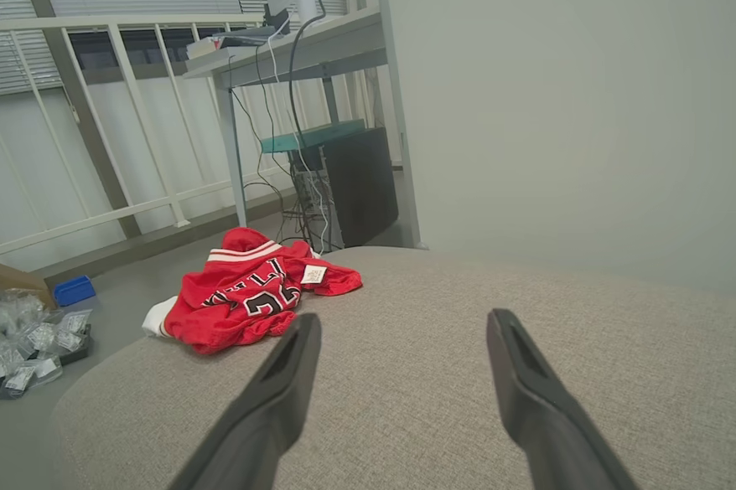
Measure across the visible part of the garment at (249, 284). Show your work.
Physical size ≈ 21.0 cm
Edges: (164, 336), (310, 248)
Size in pixels = sqrt((310 - 164)^2 + (336 - 248)^2) = 170 px
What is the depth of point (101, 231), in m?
2.167
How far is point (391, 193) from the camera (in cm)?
206.5
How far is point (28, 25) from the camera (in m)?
1.725
